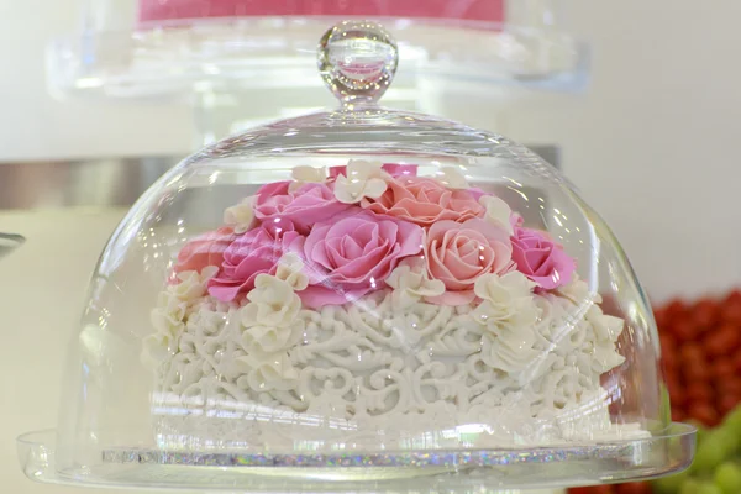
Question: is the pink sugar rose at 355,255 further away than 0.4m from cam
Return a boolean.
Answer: True

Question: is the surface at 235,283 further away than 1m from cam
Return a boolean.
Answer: False

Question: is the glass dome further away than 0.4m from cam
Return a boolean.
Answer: True

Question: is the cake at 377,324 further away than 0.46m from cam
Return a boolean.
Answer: True

